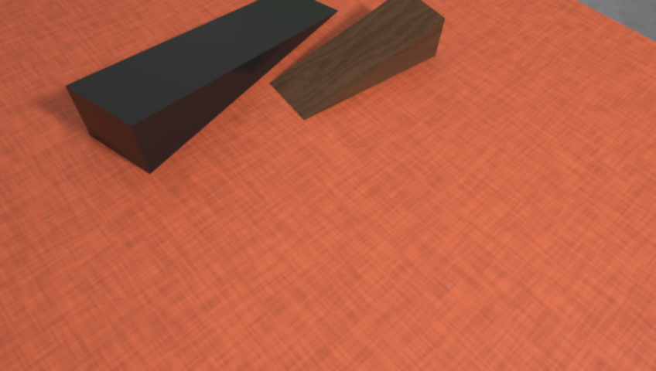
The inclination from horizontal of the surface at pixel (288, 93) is 16 degrees.
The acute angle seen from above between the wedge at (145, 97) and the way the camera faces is 31 degrees.
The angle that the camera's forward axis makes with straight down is 36 degrees.
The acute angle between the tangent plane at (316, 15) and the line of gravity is 78 degrees.
